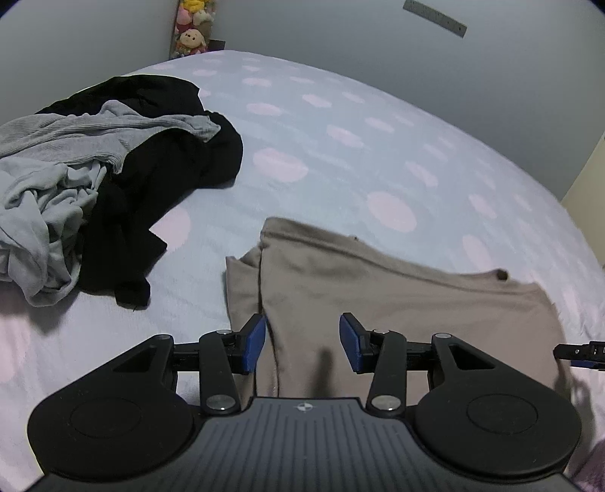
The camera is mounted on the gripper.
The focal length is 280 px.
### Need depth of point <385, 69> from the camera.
1386 mm

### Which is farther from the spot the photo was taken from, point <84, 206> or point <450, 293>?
point <450, 293>

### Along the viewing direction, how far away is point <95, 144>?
215 mm

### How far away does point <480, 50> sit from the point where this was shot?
1120 mm

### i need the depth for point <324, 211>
289 mm

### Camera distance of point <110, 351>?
139 mm

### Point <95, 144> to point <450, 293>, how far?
397 mm

